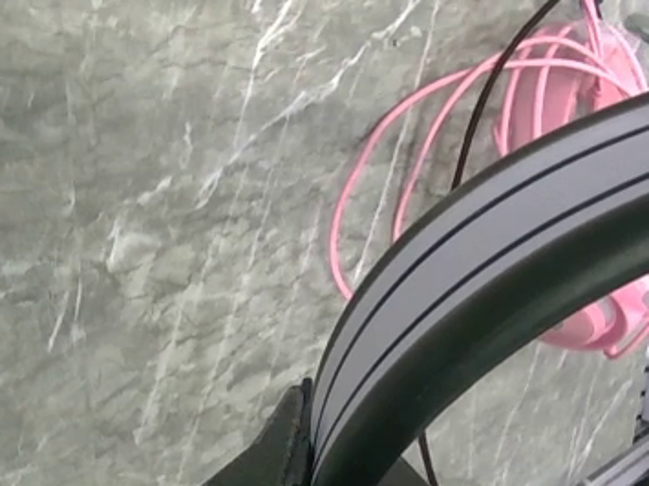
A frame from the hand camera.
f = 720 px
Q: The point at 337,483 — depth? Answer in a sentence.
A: The point at 337,483 appears at a camera distance of 83 millimeters.
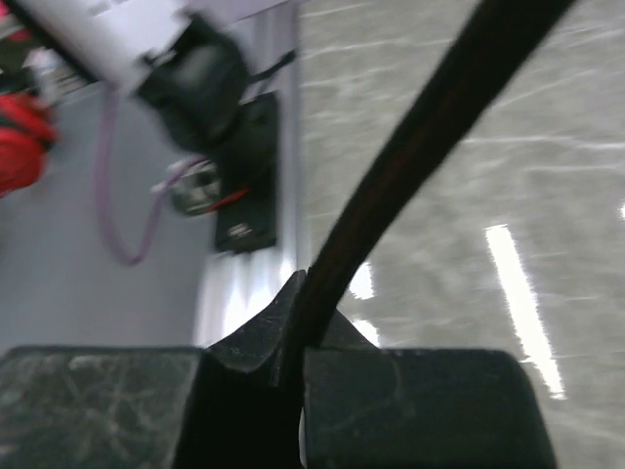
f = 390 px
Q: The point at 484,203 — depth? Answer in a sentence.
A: The point at 484,203 appears at a camera distance of 299 millimeters.
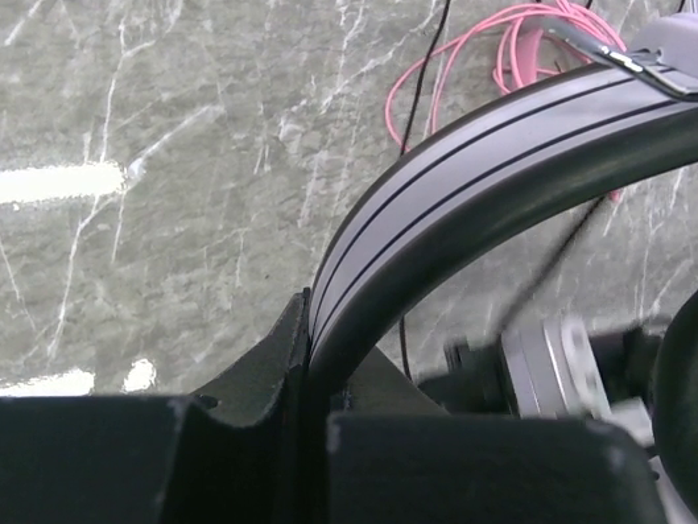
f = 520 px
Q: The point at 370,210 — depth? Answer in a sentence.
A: The point at 370,210 appears at a camera distance of 98 millimeters.
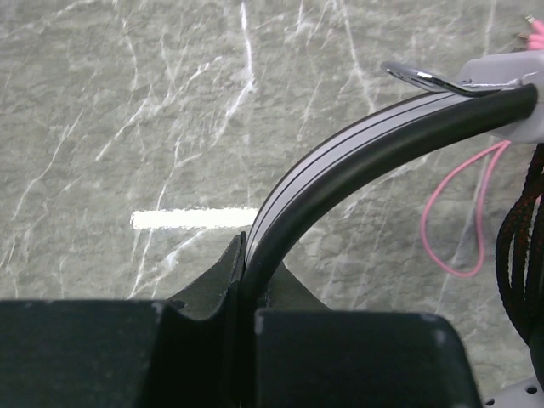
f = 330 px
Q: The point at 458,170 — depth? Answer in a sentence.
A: The point at 458,170 appears at a camera distance of 327 millimeters.
